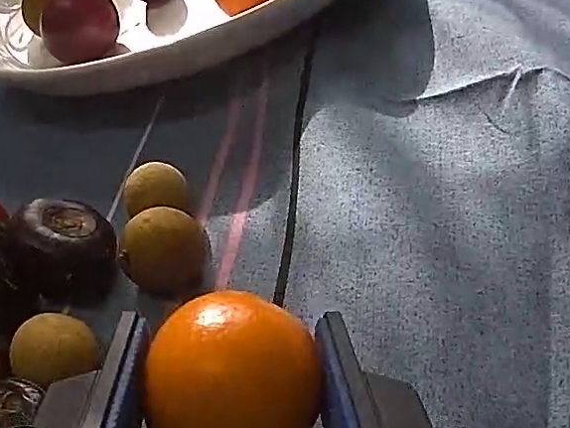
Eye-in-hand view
Looking at this photo, what's the depth of the small yellow-green fruits (metres)?
=> About 0.181 metres
Hey, how wide's one of the small yellow-green fruits (metres)?
=> About 0.027 metres
